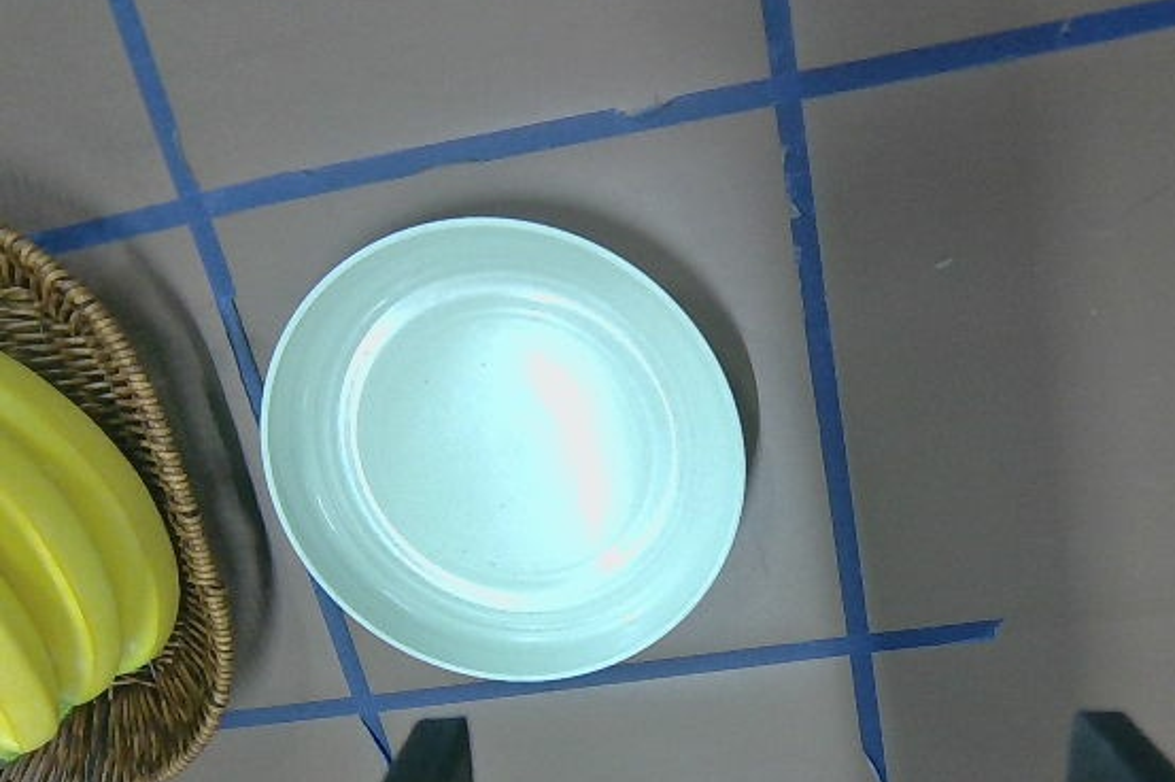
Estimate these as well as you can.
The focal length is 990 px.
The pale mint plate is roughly 20 centimetres across.
